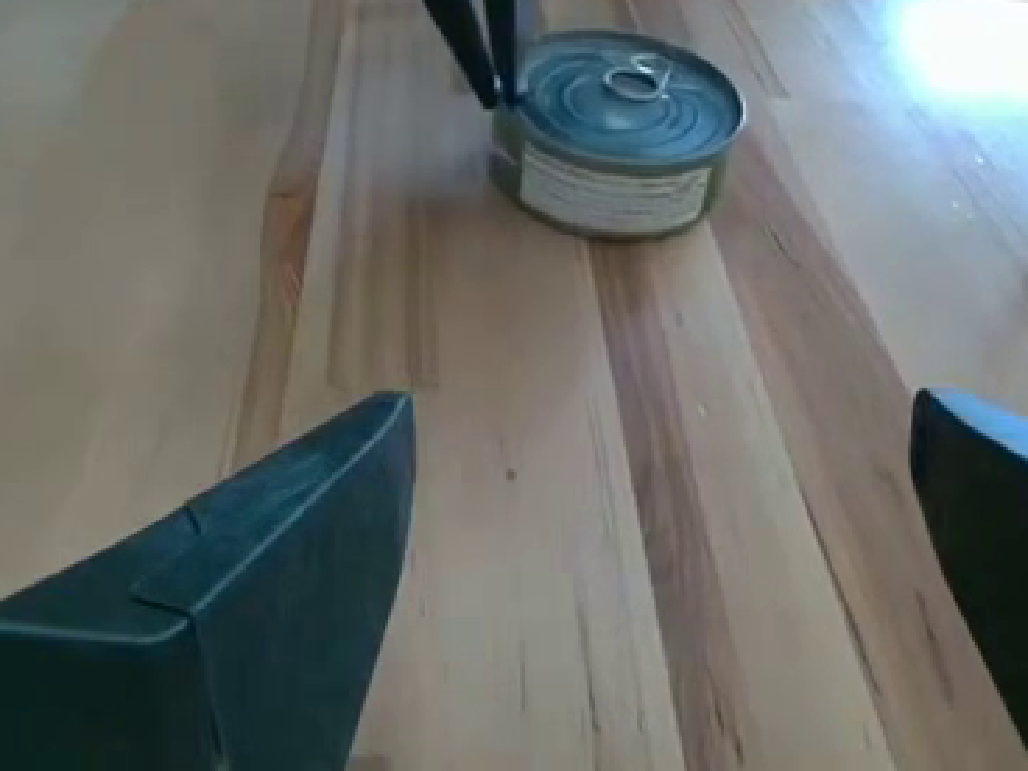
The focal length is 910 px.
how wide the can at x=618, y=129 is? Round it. I'd estimate 7 centimeters.
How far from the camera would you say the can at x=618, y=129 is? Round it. That's 30 centimeters.
